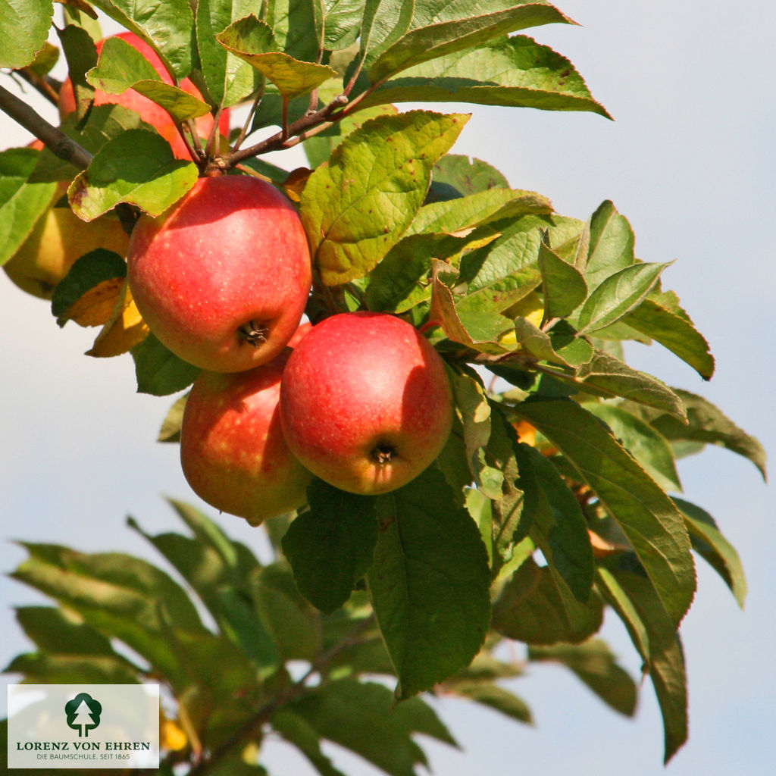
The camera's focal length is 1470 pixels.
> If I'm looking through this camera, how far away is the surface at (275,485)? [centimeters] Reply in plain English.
Around 61.4 centimeters.
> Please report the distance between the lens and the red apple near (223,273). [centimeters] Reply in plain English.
Looks like 56.1 centimeters.
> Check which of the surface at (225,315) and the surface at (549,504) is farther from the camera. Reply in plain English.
That would be the surface at (549,504).
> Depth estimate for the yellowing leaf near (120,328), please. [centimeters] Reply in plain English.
About 64.9 centimeters.
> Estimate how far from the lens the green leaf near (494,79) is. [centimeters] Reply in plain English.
About 59.1 centimeters.
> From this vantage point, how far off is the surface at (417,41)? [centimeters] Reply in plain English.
I'd estimate 54.8 centimeters.
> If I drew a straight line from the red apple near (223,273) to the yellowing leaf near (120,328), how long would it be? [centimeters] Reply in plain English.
It comes to 10.5 centimeters.
